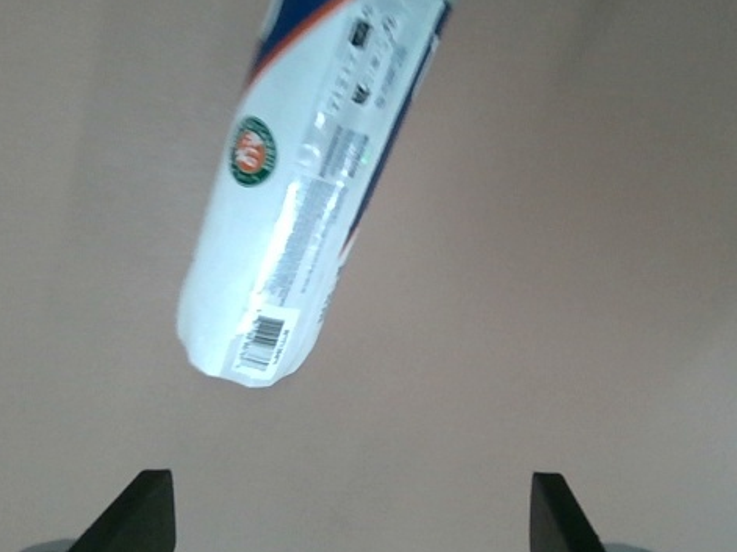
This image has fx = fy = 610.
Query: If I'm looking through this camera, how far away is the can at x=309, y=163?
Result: 0.257 m
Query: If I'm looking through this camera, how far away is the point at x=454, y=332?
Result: 0.376 m
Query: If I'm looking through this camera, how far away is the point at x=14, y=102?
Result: 0.316 m
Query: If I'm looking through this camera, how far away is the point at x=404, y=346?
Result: 0.379 m
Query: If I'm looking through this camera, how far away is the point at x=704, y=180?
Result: 0.341 m
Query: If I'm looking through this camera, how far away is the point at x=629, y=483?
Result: 0.430 m
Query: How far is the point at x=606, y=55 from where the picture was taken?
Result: 0.312 m
